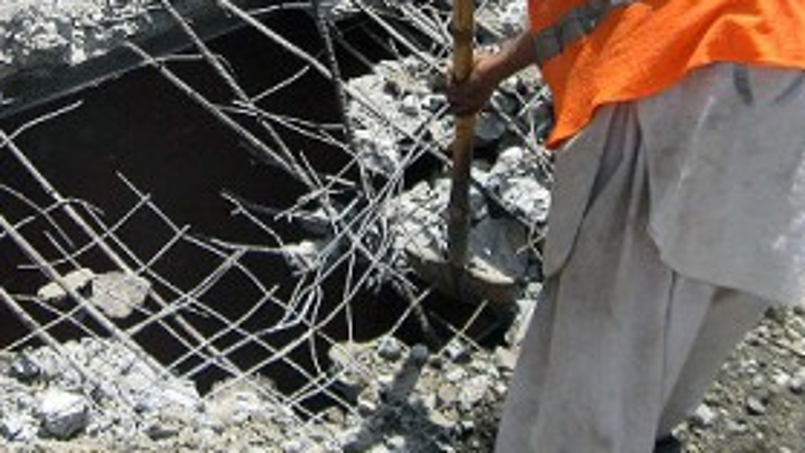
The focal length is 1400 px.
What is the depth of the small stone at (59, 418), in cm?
308.8
